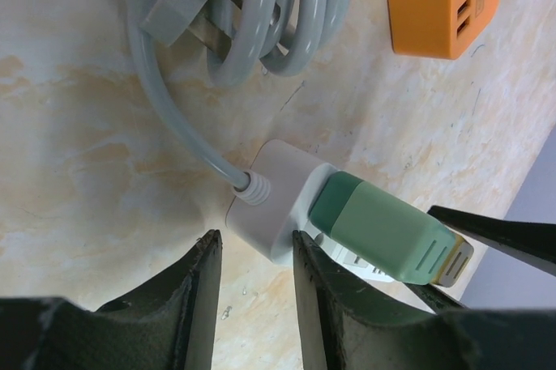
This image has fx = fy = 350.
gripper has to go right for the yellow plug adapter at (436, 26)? Yes.
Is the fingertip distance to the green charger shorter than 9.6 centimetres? Yes.
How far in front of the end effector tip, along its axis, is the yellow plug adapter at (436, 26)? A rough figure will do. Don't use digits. Eight centimetres.
